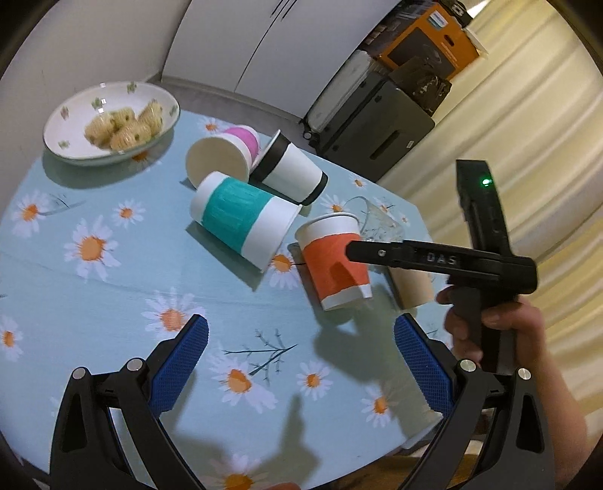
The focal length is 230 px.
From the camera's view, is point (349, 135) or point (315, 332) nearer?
point (315, 332)

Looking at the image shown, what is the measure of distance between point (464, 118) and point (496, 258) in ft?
3.89

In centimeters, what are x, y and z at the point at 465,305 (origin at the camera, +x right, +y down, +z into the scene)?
(13.5, 4.4, 15.6)

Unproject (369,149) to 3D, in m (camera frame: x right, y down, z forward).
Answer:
(0.341, -0.531, 1.088)

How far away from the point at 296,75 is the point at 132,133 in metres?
1.31

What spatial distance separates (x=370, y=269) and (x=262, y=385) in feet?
0.76

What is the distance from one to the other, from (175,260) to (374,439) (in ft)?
0.95

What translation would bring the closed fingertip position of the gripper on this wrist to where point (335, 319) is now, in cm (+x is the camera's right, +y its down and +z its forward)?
(3.7, 4.2, 12.8)

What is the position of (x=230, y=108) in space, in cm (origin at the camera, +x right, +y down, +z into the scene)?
(-42.2, -84.2, 112.9)

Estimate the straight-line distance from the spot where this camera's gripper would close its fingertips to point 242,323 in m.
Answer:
0.09

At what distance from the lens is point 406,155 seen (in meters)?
1.14

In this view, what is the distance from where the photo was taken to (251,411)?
0.527 feet

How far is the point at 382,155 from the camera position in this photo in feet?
3.69

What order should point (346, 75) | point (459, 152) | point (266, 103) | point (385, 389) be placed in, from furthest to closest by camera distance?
point (266, 103) > point (346, 75) > point (459, 152) > point (385, 389)

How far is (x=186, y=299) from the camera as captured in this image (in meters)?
0.18

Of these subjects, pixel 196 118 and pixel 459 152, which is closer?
pixel 196 118

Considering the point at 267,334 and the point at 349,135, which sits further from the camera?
the point at 349,135

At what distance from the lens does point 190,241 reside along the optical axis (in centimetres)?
21.1

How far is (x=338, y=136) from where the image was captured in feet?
3.69

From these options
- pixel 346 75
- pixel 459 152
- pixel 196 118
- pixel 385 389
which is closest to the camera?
pixel 385 389

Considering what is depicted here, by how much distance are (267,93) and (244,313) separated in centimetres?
144.8

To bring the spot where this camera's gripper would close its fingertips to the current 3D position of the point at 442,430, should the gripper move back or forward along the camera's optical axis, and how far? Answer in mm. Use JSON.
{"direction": "back", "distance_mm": 90}

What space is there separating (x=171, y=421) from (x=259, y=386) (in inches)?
3.34

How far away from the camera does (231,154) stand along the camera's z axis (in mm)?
209

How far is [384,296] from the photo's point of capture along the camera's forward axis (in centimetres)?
32.7

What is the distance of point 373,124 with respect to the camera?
968 mm

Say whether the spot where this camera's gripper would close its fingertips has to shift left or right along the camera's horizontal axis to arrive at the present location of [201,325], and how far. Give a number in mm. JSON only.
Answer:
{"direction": "left", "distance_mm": 49}
